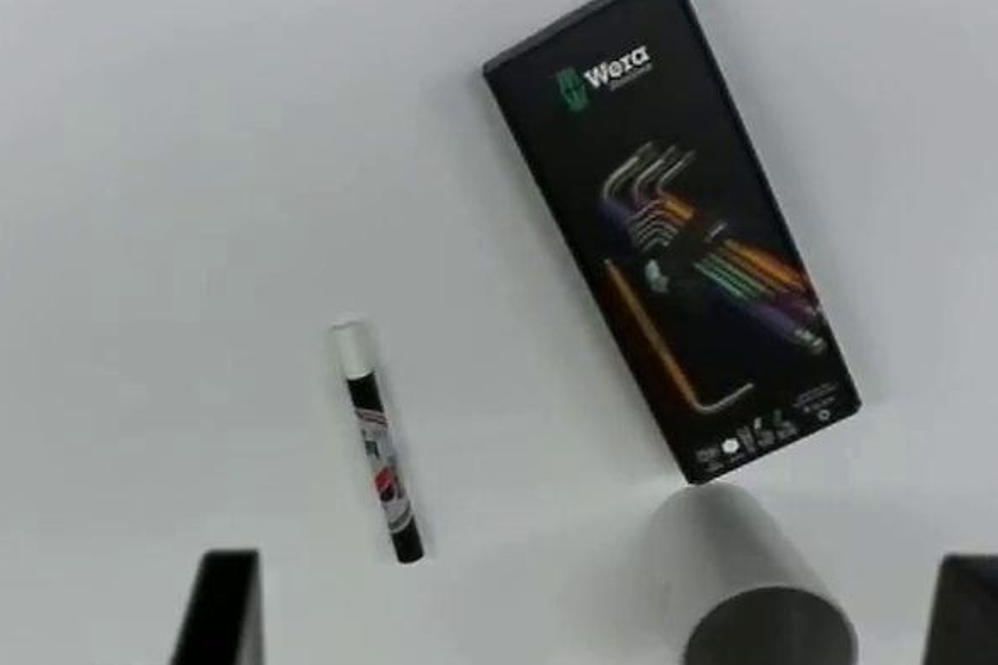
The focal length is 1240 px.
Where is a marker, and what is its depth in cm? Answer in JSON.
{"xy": [381, 445], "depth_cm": 69.5}
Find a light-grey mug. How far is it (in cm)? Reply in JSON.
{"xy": [740, 579], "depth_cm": 58.0}
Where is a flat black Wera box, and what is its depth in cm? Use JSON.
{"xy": [674, 228], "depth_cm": 61.0}
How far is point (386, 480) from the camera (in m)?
0.703
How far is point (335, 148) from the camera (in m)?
0.635
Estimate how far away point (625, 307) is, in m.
0.628
